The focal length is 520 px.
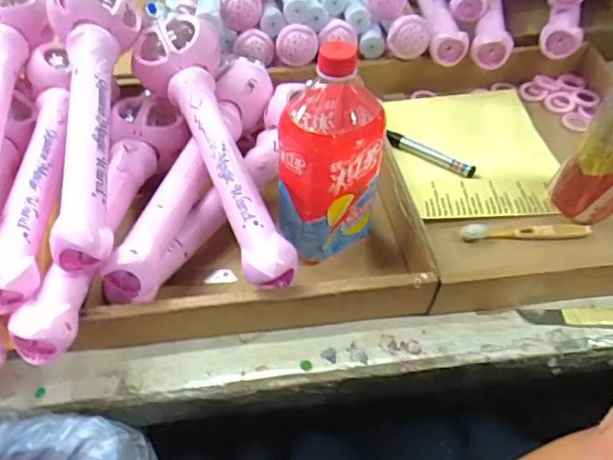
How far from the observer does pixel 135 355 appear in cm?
47.6

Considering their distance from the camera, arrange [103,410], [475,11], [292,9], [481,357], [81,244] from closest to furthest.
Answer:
[81,244]
[103,410]
[481,357]
[292,9]
[475,11]

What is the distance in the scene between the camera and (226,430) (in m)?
0.56

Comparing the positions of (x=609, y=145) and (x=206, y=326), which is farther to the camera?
(x=609, y=145)

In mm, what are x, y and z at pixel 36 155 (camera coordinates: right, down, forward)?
(-259, -72, 480)

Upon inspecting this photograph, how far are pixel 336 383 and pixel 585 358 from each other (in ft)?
0.77

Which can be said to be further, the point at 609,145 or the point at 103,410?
the point at 609,145

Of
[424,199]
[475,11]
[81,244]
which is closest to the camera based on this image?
[81,244]

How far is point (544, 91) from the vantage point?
0.76 meters

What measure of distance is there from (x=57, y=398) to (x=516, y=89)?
70.8cm

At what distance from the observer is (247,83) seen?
61.6 cm

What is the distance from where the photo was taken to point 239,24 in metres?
0.69

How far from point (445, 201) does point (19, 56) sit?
49.4 cm

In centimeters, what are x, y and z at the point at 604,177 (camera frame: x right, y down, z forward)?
(30.2, -5.3, 54.6)

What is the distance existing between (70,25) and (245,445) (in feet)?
1.57

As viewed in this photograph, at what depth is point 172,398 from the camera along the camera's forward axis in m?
0.45

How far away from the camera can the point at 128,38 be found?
1.765 feet

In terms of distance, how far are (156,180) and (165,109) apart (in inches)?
3.33

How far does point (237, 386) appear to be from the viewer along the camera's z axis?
1.515 feet

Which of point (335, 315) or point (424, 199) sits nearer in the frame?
point (335, 315)

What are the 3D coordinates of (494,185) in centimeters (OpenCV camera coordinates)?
(21.8, -5.1, 61.8)

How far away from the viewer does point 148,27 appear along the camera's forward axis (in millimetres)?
595

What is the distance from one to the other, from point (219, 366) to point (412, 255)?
0.748 ft
